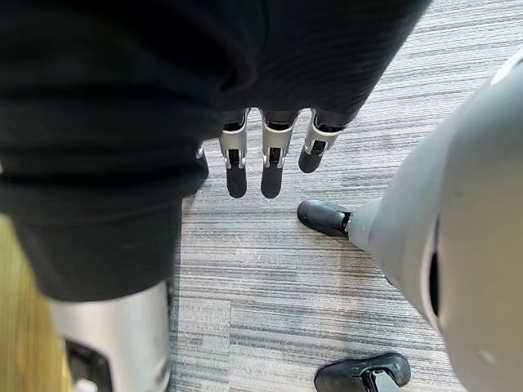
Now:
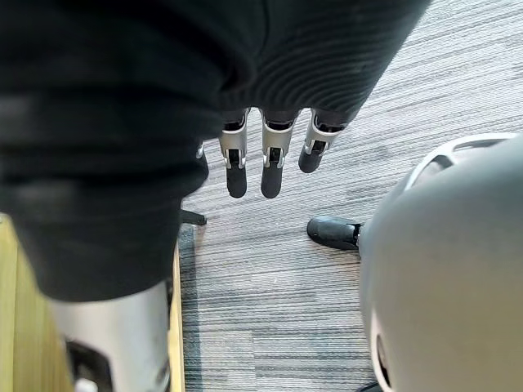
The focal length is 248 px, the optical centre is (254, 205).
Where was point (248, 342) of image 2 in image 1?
[226, 311]
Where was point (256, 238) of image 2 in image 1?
[245, 213]
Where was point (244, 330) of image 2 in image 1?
[223, 300]
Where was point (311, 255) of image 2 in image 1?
[298, 236]
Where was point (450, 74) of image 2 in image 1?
[469, 69]
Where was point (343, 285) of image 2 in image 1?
[324, 269]
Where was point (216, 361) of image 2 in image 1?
[192, 325]
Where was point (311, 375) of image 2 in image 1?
[282, 347]
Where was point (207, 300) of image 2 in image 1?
[189, 267]
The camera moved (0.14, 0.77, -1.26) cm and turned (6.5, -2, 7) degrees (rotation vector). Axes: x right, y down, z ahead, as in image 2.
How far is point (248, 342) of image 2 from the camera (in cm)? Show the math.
In image 1: (226, 311)
Lens distortion: small
Corrected for the turn = (226, 311) rotated by (-6.5, 2, -7) degrees = (249, 348)
Disparity in y = 348 - 342 = 6 px, too small to triangulate
Depth: about 57.6 cm
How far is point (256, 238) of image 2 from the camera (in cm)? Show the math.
In image 1: (245, 213)
Lens distortion: small
Corrected for the turn = (245, 213) rotated by (-6.5, 2, -7) degrees = (256, 242)
Disparity in y = 242 - 238 = 4 px, too small to triangulate
Depth: about 60.8 cm
